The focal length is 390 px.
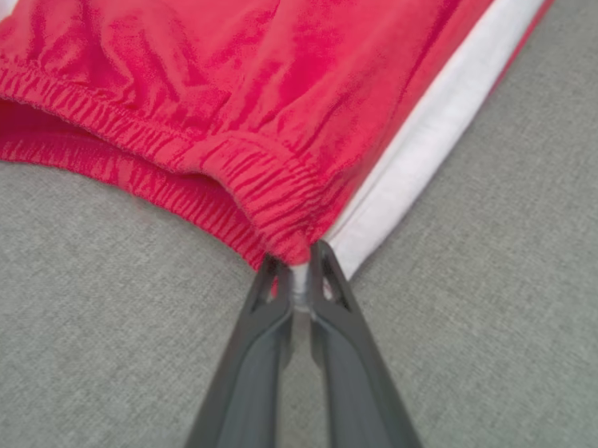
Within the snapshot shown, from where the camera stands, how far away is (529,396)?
0.406 ft

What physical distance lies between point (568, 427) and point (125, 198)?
0.178 meters

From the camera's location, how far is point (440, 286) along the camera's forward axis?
5.46 inches

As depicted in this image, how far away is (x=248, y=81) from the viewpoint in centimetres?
15.5

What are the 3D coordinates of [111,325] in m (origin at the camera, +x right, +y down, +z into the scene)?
(-0.064, 0.035, 0.135)

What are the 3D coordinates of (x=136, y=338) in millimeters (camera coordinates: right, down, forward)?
(-54, 39, 133)

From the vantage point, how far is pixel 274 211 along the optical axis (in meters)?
0.110

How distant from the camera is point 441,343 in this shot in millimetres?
130

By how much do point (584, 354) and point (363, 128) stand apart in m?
0.109

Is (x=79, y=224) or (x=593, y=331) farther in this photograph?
(x=79, y=224)

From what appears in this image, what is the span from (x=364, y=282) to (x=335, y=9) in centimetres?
11.7

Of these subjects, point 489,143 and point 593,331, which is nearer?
point 593,331

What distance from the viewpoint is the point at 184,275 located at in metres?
0.142

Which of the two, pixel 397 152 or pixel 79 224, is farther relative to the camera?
pixel 79 224

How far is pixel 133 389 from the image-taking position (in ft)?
0.412

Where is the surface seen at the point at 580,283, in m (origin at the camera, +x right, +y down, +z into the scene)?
(0.104, 0.022, 0.141)

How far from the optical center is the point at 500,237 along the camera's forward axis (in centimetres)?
14.7

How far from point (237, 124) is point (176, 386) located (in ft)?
0.312

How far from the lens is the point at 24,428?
122mm

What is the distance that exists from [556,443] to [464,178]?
0.097m

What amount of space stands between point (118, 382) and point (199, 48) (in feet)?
0.473
